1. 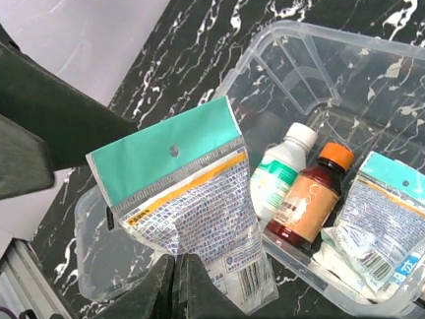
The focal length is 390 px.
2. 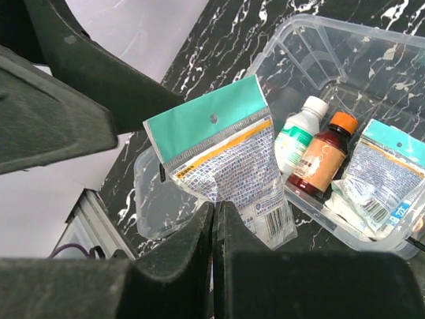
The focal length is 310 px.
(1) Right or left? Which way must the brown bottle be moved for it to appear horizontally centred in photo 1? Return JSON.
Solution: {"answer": "left"}
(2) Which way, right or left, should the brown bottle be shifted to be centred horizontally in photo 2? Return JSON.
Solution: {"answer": "left"}
